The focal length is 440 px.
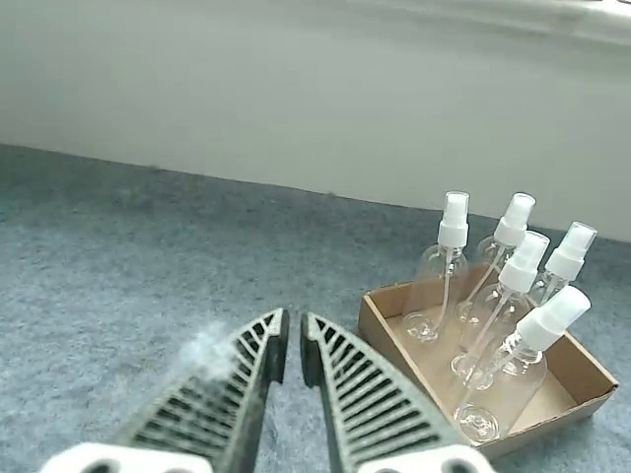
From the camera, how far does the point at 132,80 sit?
54.0cm

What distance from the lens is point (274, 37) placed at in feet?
1.61

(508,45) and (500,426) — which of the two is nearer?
(500,426)

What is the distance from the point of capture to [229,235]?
0.50 meters

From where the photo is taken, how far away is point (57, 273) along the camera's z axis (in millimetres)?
429

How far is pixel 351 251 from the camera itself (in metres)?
0.50

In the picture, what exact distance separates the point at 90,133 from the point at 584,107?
60.5cm

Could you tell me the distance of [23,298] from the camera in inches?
15.75

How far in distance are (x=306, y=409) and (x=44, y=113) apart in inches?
20.24

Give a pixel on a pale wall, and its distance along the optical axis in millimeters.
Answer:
(297, 80), 517 millimeters

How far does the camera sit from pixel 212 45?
505 millimetres

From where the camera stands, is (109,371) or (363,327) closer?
(109,371)

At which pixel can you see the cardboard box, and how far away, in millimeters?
(393, 341), 356 millimeters

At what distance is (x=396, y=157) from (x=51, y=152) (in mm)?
458

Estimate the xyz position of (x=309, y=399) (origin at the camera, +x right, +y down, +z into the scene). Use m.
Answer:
(-0.014, 0.128, 0.351)

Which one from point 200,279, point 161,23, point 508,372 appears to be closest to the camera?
point 508,372

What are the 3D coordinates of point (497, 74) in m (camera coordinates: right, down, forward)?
(0.185, -0.176, 0.483)

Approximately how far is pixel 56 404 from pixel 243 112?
1.205 feet

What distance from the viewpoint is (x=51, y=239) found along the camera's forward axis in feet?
1.52
